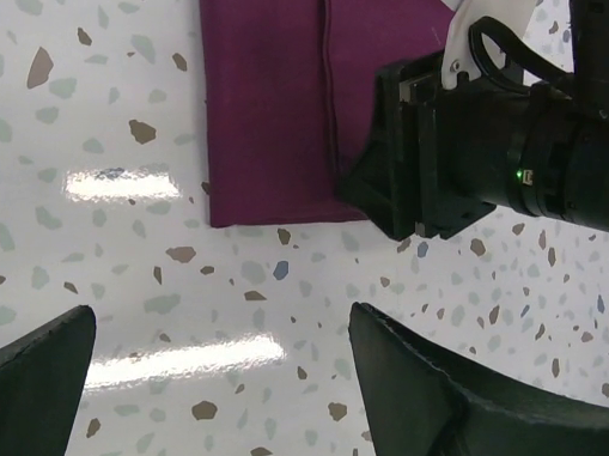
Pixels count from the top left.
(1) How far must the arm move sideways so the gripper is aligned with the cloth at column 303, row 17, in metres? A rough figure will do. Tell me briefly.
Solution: That's 0.05m to the right.
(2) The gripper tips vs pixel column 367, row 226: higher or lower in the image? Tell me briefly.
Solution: The gripper tips are lower in the image.
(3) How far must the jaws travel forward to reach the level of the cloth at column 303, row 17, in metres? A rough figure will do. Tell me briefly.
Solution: The cloth at column 303, row 17 is 0.27m ahead.
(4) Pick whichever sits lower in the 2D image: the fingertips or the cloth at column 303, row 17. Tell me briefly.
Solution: In the 2D image, the fingertips appear lower than the cloth at column 303, row 17.
